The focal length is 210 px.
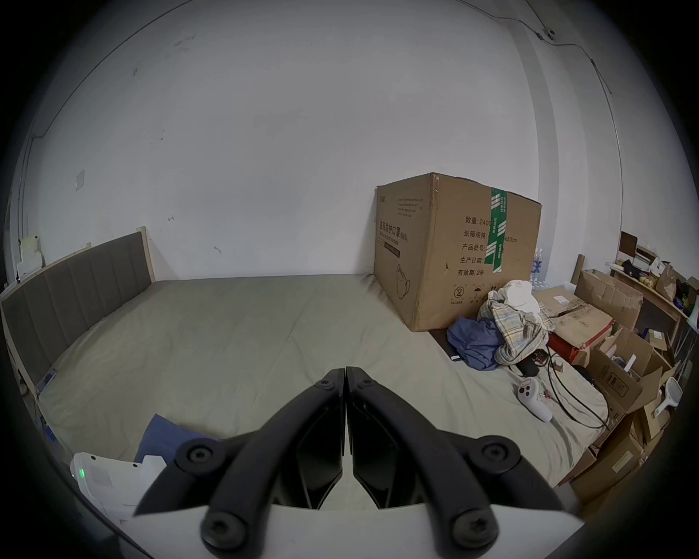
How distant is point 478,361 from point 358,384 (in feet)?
1.798

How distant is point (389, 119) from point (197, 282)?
1444 mm

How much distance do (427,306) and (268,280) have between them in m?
0.811

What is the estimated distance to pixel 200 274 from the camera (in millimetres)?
1084

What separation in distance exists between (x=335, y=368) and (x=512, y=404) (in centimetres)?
46.3

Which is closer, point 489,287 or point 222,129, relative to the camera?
point 489,287

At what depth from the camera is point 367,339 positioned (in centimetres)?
61.4

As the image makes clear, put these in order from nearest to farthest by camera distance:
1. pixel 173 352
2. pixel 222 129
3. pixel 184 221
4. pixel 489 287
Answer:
pixel 173 352
pixel 489 287
pixel 222 129
pixel 184 221

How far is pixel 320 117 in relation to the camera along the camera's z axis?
87.8cm

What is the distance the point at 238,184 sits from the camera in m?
0.951

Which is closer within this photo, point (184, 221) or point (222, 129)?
point (222, 129)

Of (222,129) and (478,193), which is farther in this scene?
(222,129)

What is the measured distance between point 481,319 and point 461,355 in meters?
0.132

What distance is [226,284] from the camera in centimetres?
99.0

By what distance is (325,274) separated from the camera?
1.175 m

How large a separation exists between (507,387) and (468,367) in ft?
0.429

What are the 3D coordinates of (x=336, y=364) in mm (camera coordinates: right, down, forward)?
(-35, 219, 508)

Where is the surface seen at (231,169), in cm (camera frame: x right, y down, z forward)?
(-65.1, -60.9, 91.2)

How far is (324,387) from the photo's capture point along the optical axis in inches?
3.26

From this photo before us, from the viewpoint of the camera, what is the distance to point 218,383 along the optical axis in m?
0.403

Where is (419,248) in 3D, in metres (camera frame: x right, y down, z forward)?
(0.214, -0.098, 0.604)

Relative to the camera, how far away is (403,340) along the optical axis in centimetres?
61.2

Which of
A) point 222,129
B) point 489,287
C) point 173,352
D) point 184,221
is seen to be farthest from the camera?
point 184,221
